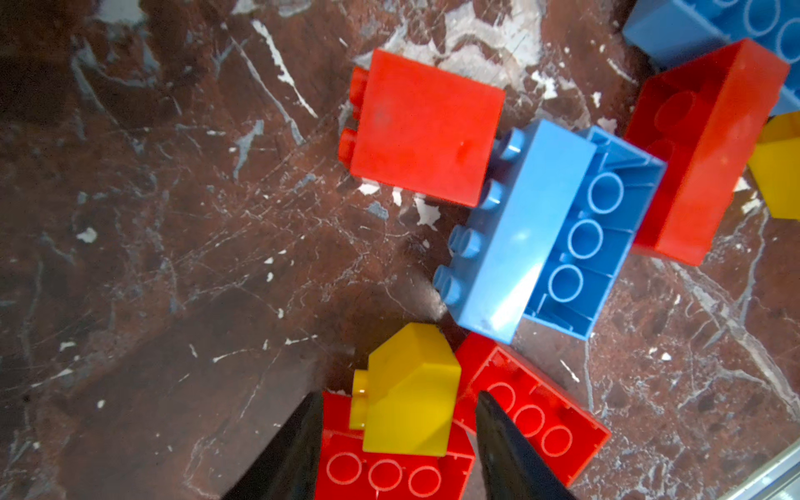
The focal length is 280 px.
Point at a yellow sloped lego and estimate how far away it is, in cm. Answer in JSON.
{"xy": [411, 376], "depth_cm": 9.1}
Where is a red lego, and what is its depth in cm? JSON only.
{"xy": [390, 472], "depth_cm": 10.9}
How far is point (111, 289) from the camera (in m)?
0.11
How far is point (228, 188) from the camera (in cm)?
10.5
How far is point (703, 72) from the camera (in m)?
0.10
